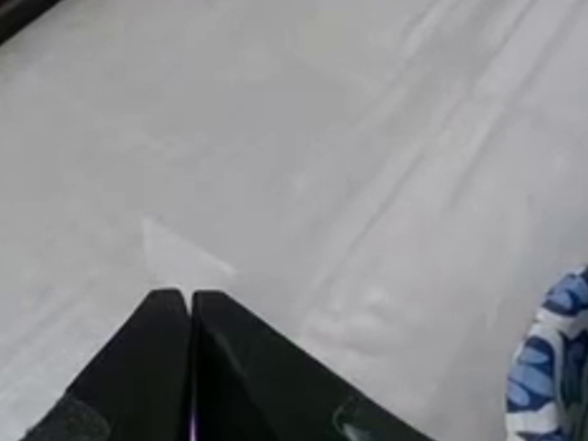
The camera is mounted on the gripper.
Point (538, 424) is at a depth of 262 millimetres.
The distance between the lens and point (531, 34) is 480 millimetres.
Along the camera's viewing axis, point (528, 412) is 266 millimetres out.
